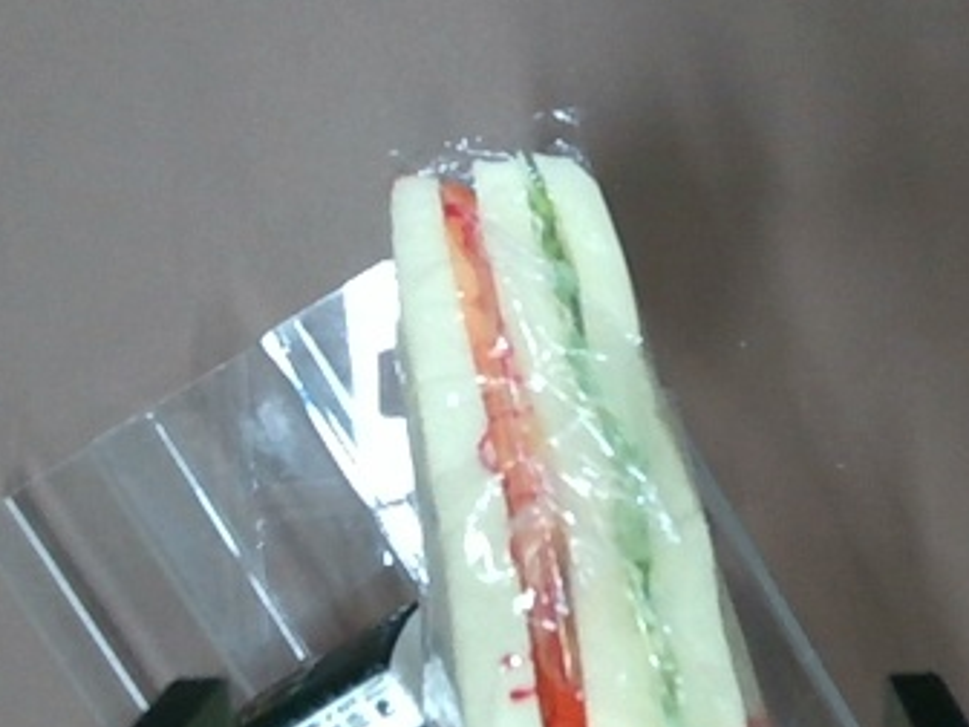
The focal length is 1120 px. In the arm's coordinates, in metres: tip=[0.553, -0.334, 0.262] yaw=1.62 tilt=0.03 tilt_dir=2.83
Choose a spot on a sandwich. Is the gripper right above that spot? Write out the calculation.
Sandwich: at (546, 506)
Where the gripper would land: (579, 604)
Offset right in the picture ≈ -0.006 m
Offset up in the picture ≈ 0.013 m
Picture right, in the arm's axes = (cos(yaw), sin(yaw)) = (cos(1.62), sin(1.62)) = (-0.049, 0.999)
Picture up, in the arm's axes = (-sin(yaw), cos(yaw)) = (-0.999, -0.049)
Move = offset right × picture right + offset up × picture up = -0.006 × (-0.049, 0.999) + 0.013 × (-0.999, -0.049) = (-0.013, -0.007) m
Goal = tip + move = (0.553, -0.334) + (-0.013, -0.007) = (0.540, -0.341) m
Distance to move = √((-0.013)² + (-0.007)²) = 0.015 m
Lined up (within 0.02 m)? 0.015 < 0.02, so yes
